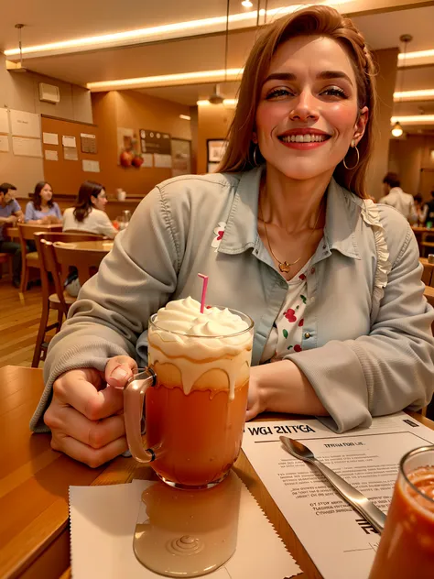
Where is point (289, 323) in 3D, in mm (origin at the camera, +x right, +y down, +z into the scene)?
(191, 90, 1102)

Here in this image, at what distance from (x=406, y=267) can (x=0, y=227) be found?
676cm

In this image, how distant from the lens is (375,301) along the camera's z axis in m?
1.15

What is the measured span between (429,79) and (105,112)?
672 centimetres

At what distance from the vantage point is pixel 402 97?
9.45 meters

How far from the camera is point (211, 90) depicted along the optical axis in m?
9.12

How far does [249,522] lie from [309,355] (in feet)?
1.45

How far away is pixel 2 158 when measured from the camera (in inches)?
294

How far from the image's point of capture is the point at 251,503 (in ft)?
1.95

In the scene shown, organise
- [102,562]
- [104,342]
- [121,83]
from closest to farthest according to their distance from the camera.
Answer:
[102,562]
[104,342]
[121,83]

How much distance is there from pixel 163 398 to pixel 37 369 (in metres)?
0.61

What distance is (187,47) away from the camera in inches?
260

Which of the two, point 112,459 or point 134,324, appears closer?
point 112,459

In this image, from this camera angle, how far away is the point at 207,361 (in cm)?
57

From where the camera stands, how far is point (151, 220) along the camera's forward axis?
43.3 inches

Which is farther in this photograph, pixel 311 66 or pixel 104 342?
pixel 311 66

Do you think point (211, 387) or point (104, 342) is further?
point (104, 342)

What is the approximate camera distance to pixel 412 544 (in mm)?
357

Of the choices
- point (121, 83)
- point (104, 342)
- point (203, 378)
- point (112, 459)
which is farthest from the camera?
point (121, 83)

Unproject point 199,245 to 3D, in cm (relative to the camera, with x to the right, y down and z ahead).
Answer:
(-5, -12, 112)

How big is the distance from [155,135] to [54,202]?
3.90 m

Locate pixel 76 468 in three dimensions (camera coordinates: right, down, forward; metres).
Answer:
(-0.22, 0.29, 0.67)

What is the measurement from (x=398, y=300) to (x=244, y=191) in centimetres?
51
